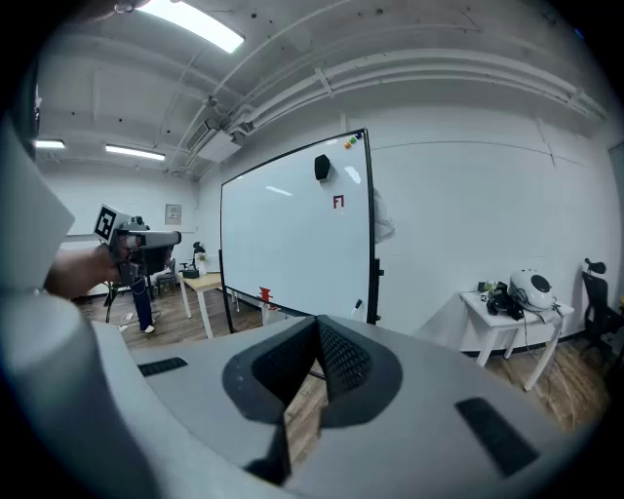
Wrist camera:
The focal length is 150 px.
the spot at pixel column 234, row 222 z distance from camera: 1037 mm
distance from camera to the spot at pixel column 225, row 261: 1135 mm
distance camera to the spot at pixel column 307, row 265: 727 mm
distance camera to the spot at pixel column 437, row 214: 1076 mm
